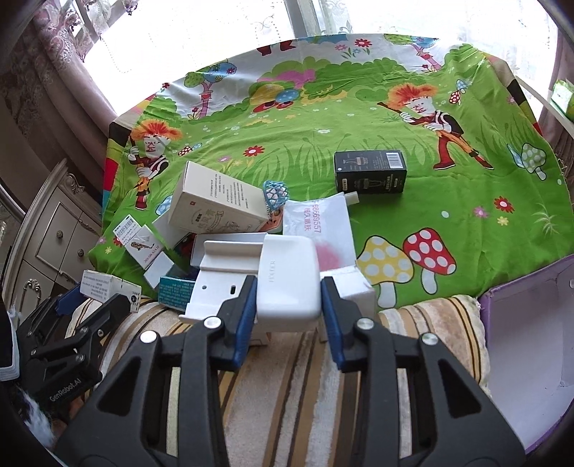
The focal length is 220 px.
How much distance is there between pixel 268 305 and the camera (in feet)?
0.352

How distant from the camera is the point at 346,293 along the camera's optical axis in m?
0.132

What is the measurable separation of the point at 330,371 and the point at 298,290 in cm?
5.6

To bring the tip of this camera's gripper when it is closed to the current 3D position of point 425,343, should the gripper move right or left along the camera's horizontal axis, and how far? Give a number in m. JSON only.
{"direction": "right", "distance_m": 0.049}

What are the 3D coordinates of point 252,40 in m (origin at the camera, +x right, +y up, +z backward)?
(-0.108, 0.529, -0.467)

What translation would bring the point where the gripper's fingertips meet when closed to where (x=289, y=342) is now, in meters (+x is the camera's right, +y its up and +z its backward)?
(-0.002, -0.046, -0.009)

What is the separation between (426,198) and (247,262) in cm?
21.6

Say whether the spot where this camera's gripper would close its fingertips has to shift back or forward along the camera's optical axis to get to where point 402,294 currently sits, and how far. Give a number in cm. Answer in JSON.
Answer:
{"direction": "forward", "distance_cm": 5.1}

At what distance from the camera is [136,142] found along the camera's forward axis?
0.390 meters

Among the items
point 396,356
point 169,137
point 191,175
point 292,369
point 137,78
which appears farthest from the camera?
point 137,78

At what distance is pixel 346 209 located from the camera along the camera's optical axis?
0.690 feet

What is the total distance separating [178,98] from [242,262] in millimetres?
579

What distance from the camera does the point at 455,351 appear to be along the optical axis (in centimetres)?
9.5

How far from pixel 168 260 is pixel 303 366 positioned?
0.596 ft

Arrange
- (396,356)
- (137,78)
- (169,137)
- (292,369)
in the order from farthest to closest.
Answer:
(137,78) > (169,137) > (292,369) > (396,356)

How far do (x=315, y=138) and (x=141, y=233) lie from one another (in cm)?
29.4

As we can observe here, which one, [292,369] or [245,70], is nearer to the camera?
[292,369]

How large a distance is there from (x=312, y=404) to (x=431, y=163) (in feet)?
1.009

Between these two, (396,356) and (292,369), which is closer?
(396,356)

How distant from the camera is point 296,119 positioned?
40.1 centimetres

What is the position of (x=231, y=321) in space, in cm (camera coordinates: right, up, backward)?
(-2.3, -3.8, -7.7)

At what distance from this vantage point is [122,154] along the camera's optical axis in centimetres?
37.1

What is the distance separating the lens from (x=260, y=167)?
334mm

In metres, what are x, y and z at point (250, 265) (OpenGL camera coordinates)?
(-0.028, -0.029, -0.151)

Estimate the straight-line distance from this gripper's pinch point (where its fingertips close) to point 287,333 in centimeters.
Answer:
4.6

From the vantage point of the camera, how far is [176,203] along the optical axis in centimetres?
18.5

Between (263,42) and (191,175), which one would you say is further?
(263,42)
